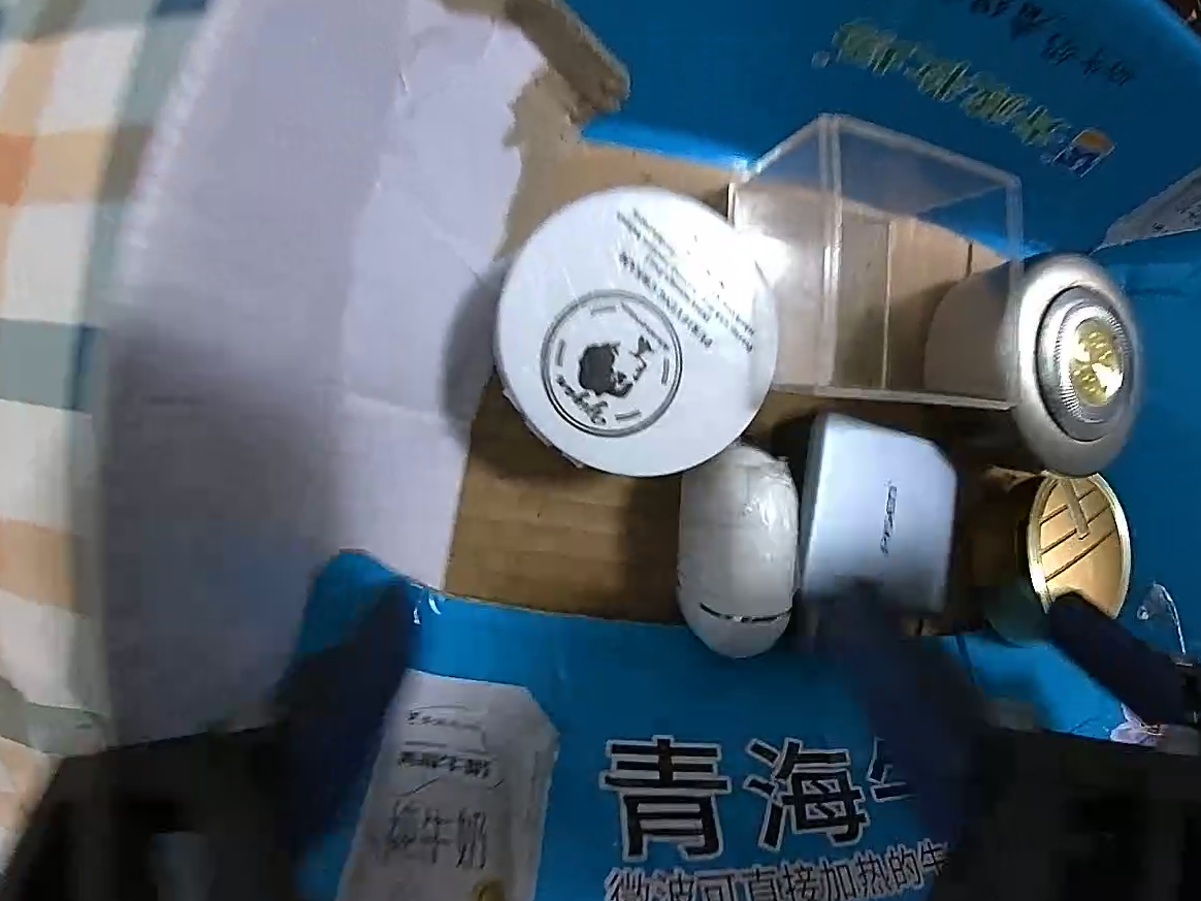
The real-world width of the white egg-shaped case is close to 3.1 centimetres.
The Euclidean distance from the round white cream jar at pixel (637,347) to the white egg-shaped case at pixel (740,548) measures 5.5 centimetres.
The depth of the white egg-shaped case is 15.2 centimetres.
The distance between the lens and the round white cream jar is 14.4 centimetres.
